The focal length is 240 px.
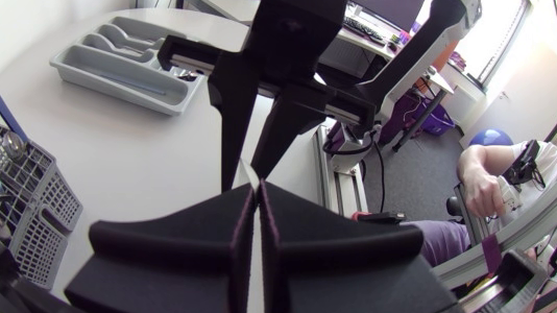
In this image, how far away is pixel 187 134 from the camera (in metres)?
0.407

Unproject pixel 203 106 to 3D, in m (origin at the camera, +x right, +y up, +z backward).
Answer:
(-0.153, 0.101, -0.461)

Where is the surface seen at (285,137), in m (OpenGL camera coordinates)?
(0.004, 0.011, -0.139)

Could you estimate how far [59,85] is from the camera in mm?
343

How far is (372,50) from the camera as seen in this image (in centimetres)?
119.9

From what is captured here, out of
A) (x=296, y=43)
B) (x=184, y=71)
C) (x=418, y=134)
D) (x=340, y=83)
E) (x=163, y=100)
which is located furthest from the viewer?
(x=418, y=134)

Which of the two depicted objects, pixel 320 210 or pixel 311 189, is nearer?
pixel 320 210

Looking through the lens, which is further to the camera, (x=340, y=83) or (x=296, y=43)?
(x=340, y=83)

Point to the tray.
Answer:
(126, 85)

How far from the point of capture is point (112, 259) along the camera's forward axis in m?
0.038

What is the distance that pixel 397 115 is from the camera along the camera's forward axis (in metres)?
1.596

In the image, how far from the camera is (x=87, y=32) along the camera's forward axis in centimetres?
38.7

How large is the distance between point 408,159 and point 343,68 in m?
1.065

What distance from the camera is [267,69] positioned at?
0.142 metres

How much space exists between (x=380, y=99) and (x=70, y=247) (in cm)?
52.5

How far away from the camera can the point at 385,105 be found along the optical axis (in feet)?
1.181

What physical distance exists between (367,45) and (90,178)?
1.381 meters

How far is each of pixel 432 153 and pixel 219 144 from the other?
8.035ft
